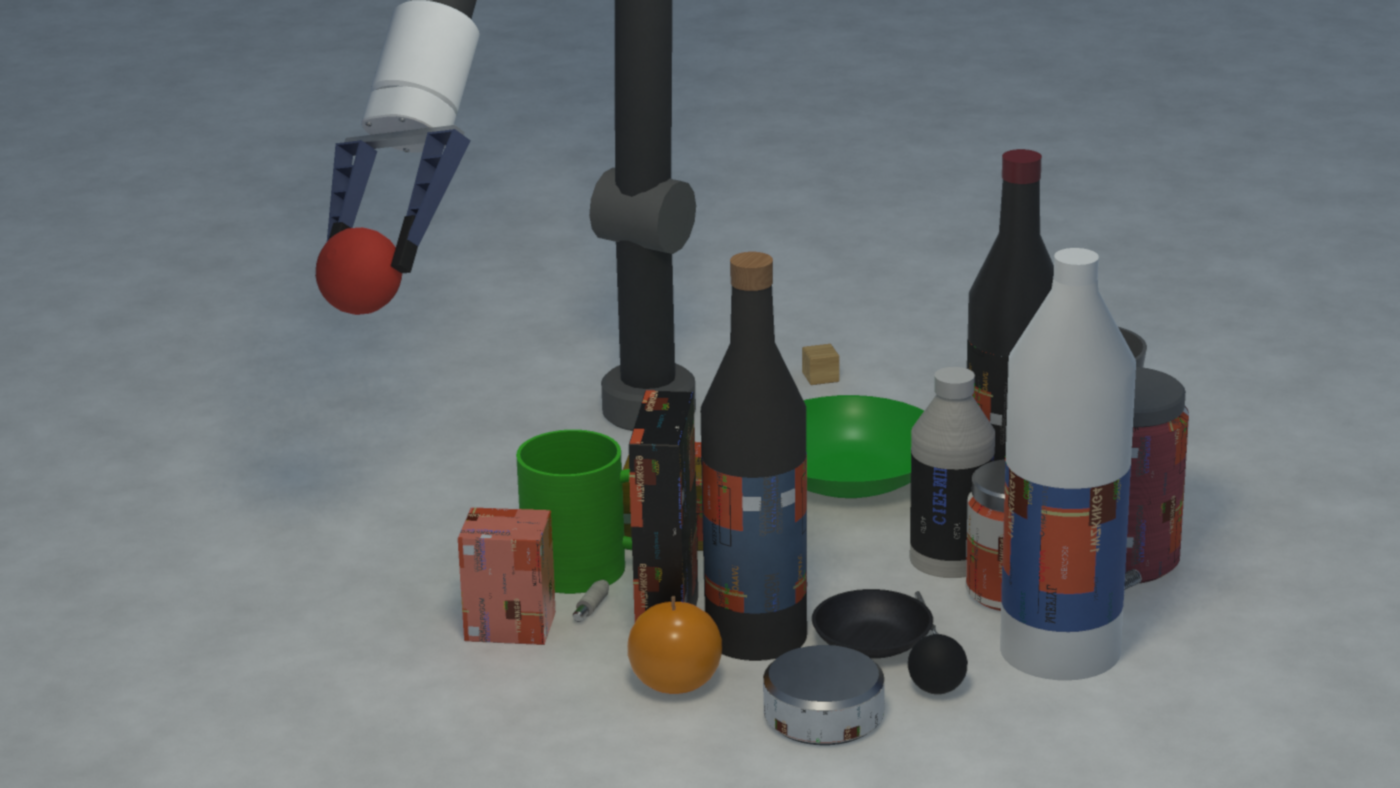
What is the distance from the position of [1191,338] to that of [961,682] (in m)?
0.667

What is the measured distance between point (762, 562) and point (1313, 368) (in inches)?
27.68

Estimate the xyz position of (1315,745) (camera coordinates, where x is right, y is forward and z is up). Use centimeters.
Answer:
(42.3, 189.5, -24.2)

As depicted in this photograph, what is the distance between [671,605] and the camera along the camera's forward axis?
196.3 cm

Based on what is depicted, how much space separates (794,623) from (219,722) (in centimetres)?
41.9

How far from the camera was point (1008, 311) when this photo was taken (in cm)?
210.9

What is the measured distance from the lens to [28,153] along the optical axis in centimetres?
301.8

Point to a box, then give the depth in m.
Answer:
(507, 575), 2.015 m

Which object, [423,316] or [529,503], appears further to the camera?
[423,316]

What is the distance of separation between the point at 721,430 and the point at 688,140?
1.116 meters

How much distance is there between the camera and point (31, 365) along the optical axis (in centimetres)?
250.9

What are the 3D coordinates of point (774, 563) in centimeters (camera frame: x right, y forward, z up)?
(5.4, 197.9, -12.2)

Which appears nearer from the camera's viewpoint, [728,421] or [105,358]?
[728,421]

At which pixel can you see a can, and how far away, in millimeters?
(823,695), 1900 millimeters

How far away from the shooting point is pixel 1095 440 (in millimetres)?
1898

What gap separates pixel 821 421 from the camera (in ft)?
7.624

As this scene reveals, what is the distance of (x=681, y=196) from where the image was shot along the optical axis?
2.294 metres

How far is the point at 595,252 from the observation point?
8.948 ft
